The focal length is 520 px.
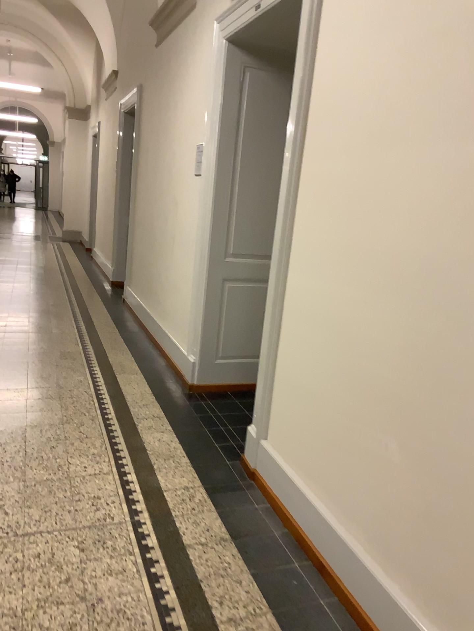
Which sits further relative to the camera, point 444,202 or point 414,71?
point 414,71

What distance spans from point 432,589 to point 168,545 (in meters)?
1.02

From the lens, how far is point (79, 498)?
7.63ft

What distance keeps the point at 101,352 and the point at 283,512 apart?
2.54 metres

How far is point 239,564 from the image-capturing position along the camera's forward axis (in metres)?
2.02

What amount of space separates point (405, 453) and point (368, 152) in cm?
105

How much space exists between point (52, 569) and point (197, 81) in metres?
3.42

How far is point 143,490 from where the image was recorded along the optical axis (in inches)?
95.8

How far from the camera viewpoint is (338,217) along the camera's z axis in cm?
208

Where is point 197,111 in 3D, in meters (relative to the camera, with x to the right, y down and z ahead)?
(-0.30, -1.52, 4.02)

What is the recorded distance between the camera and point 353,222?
1978 millimetres

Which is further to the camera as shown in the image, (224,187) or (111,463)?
(224,187)

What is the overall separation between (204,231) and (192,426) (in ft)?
4.18

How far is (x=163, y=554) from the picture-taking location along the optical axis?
2027 mm

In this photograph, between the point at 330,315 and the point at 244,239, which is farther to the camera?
the point at 244,239

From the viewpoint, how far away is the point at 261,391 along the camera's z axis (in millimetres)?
2645

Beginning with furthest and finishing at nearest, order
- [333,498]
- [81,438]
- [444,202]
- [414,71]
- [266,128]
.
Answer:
[266,128]
[81,438]
[333,498]
[414,71]
[444,202]

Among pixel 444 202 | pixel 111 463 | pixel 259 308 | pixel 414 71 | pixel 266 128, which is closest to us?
pixel 444 202

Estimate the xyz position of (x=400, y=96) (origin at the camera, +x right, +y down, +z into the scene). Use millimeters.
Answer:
(539, -700, 1722)

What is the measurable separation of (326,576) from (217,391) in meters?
1.89

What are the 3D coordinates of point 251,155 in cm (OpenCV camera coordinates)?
(11, -102, 350)

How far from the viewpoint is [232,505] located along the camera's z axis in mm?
2412

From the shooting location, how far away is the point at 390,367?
68.8 inches
